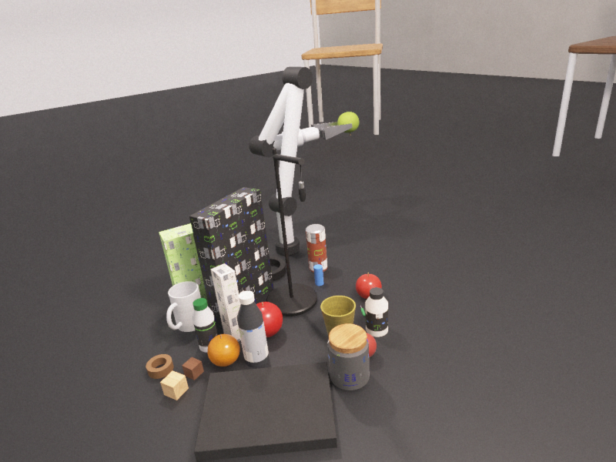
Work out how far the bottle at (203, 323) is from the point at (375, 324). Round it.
38cm
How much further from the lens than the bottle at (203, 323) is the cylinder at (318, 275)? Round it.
22cm
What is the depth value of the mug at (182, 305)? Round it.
103cm
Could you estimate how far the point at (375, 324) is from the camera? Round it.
98cm
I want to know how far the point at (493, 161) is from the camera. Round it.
198cm
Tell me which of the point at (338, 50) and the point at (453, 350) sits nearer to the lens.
The point at (453, 350)
